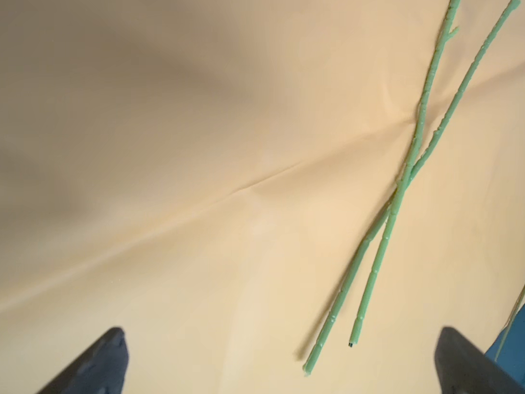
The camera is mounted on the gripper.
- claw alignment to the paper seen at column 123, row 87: left by 6.5 centimetres and up by 5.4 centimetres
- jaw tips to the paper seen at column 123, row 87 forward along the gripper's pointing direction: 7.6 centimetres
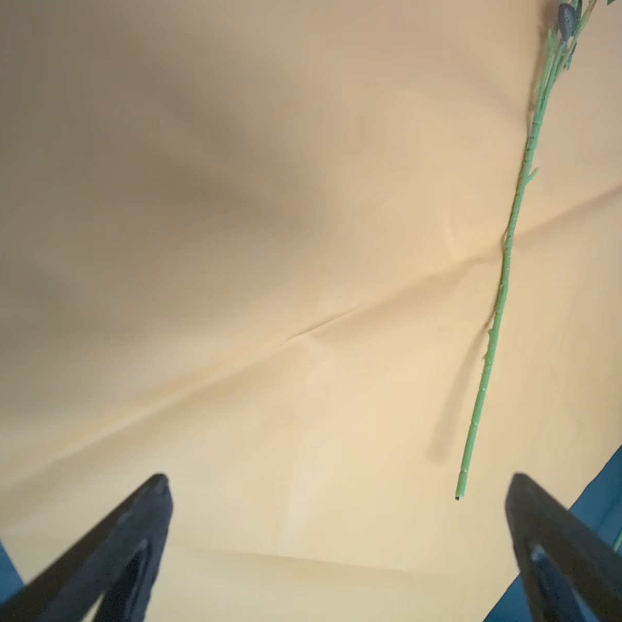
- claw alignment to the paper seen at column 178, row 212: left by 6.6 centimetres and up by 5.2 centimetres
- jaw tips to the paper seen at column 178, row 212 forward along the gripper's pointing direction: 8.9 centimetres
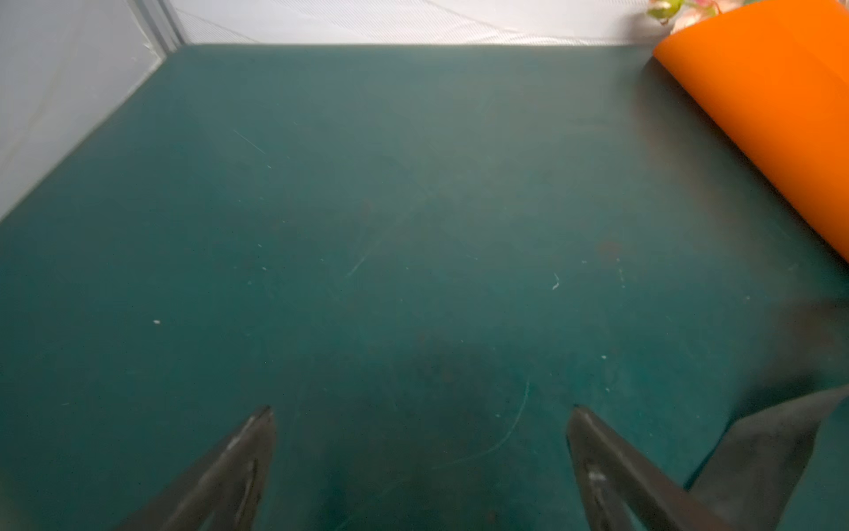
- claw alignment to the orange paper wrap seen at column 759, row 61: right by 26.3 centimetres and up by 11.2 centimetres
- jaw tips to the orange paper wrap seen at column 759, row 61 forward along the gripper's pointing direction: 20.1 centimetres
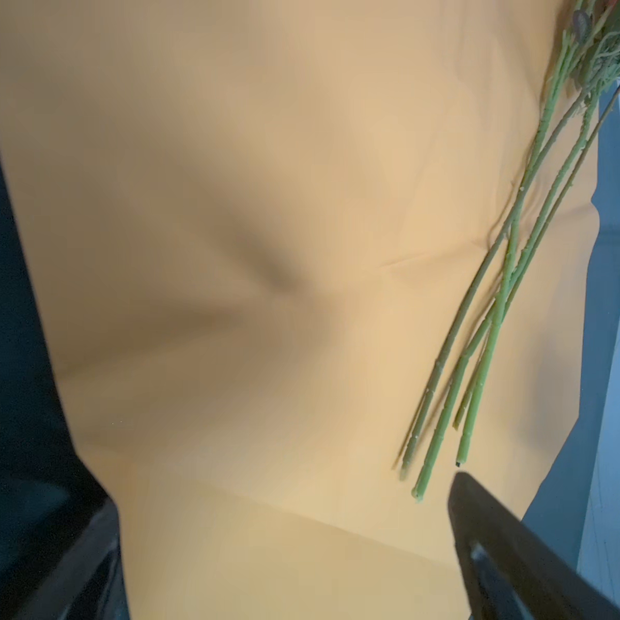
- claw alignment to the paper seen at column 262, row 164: left by 0.8 centimetres and up by 7.4 centimetres
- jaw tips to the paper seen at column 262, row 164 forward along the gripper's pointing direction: 5.5 centimetres
